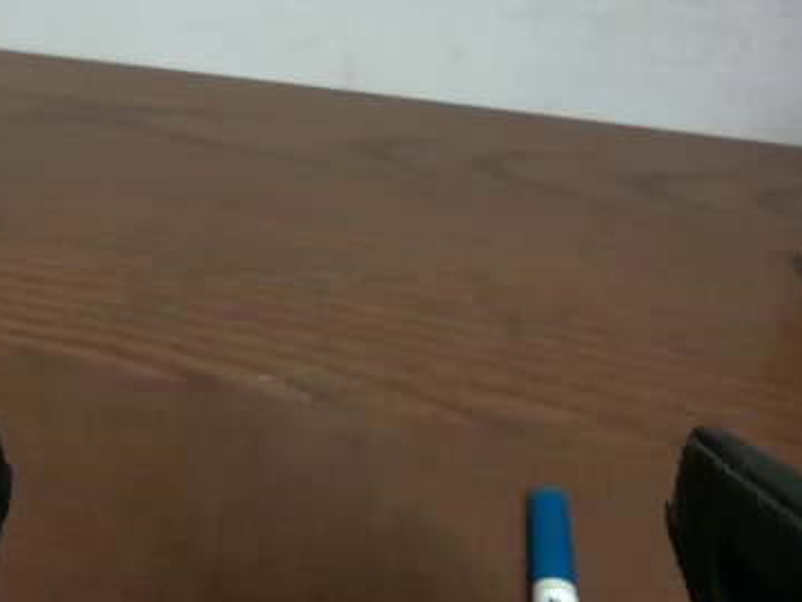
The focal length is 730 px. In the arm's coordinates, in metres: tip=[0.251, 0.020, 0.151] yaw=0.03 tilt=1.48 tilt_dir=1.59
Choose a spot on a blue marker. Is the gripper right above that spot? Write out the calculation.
Blue marker: at (549, 529)
Spot straight below the gripper: below the picture
Error right in the picture ~ 0.093 m
Error up in the picture ~ 0.102 m
Picture right, in the arm's axes = (cos(yaw), sin(yaw)) = (cos(0.03), sin(0.03)) = (1.000, 0.030)
Picture up, in the arm's axes = (-sin(yaw), cos(yaw)) = (-0.030, 1.000)
Move = error right * picture right + error up * picture up = 0.093 * (1.000, 0.030) + 0.102 * (-0.030, 1.000) = (0.090, 0.105) m
Target = tip + move = (0.251, 0.020) + (0.090, 0.105) = (0.341, 0.125) m
Distance to move = sqrt(0.090**2 + 0.105**2) = 0.138 m
Lined up (within 0.02 m)? 0.138 >= 0.02, so no
